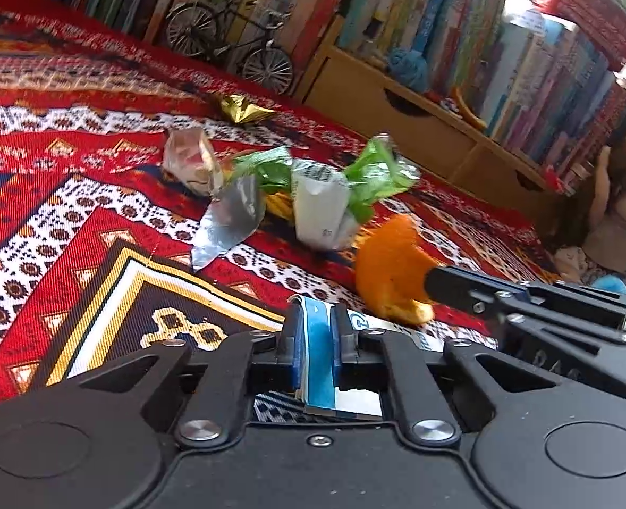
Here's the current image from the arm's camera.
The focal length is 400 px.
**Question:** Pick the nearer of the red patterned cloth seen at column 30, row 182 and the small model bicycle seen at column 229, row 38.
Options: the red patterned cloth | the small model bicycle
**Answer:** the red patterned cloth

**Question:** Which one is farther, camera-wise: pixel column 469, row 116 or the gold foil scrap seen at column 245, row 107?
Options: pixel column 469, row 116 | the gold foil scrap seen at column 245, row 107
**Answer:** pixel column 469, row 116

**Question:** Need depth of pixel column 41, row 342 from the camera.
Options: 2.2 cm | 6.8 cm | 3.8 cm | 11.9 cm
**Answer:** 11.9 cm

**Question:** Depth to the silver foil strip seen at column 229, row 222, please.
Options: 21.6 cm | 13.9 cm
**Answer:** 21.6 cm

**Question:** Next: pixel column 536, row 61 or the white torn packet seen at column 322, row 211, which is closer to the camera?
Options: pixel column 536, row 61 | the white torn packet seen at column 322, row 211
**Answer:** the white torn packet seen at column 322, row 211

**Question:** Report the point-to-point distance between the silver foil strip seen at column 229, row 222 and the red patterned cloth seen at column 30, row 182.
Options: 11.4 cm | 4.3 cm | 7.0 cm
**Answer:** 11.4 cm

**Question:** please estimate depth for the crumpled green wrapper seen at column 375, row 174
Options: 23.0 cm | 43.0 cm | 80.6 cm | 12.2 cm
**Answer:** 23.0 cm

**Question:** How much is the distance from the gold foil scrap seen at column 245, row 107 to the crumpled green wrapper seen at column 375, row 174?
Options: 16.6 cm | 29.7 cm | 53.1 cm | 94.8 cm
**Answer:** 16.6 cm

